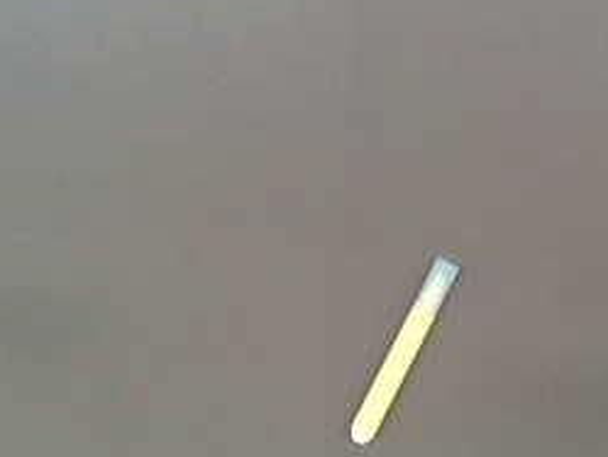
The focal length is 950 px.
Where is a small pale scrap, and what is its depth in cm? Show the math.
Location: (418, 321)
Edge pixels: (356, 443), (448, 262)
Size in pixels = √((448 - 356)² + (443 - 262)²) = 203 px
True size ≈ 13.5 cm
Distance from the camera = focal length · true size / size in pixels = 950 · 13.5 / 203 = 63.2 cm
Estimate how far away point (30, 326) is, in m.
0.620
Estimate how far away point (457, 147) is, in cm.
58.9
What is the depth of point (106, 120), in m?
0.598
